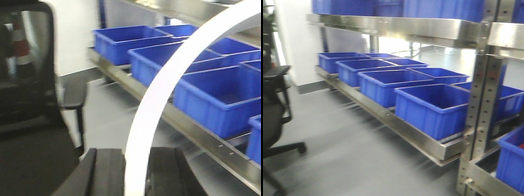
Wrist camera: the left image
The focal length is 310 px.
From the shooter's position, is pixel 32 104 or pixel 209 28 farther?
pixel 32 104

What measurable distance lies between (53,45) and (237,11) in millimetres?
1271

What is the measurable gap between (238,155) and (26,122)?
2.850 ft

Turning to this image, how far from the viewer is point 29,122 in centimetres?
125.7

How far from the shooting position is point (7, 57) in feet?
4.115

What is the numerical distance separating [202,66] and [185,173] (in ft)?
5.757

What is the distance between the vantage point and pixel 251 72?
1.471m

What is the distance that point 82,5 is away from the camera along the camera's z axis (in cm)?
240.0

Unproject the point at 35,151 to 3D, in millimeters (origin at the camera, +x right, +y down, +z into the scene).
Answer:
(-342, 191, 1123)

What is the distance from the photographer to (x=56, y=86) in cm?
135.4

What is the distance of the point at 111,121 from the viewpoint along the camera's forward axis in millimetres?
2259

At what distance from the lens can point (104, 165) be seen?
0.098m

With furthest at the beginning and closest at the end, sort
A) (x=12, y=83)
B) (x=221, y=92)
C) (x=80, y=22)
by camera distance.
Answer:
(x=80, y=22)
(x=221, y=92)
(x=12, y=83)

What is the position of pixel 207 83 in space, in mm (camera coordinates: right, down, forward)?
(375, -72, 1511)

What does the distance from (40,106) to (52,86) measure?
10.7 centimetres

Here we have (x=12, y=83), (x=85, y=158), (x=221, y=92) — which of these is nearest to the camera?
(x=85, y=158)

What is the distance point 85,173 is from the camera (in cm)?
9.2

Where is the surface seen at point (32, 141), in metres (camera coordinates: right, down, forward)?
(-0.367, 0.162, 1.167)

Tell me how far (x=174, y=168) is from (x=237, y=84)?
1705 mm

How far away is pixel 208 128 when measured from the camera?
3.990 ft

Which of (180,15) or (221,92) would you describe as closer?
(180,15)

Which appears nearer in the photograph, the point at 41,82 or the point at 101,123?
the point at 41,82
